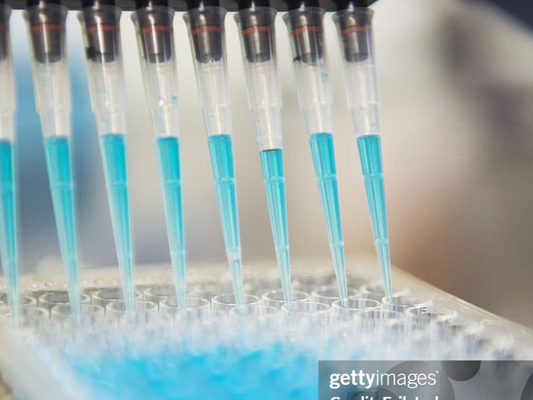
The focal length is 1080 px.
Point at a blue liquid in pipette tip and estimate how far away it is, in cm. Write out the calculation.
Position in the image: (6, 216)
Endpoints: (0, 140), (15, 326)
Span in pixels = √((15 − 0)² + (326 − 140)²) = 187 px
Actual span ≈ 3.0 cm
Distance from the camera = focal length × actual span / span in pixels = 1080 × 3.0 / 187 = 17.3 cm
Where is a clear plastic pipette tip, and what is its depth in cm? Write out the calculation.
Position in the image: (110, 124)
Endpoints: (99, 2), (132, 318)
Span in pixels = √((132 − 99)² + (318 − 2)²) = 318 px
Actual span ≈ 5.1 cm
Distance from the camera = focal length × actual span / span in pixels = 1080 × 5.1 / 318 = 17.3 cm
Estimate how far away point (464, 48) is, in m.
0.219
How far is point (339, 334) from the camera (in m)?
0.188
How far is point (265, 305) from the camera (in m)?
0.195
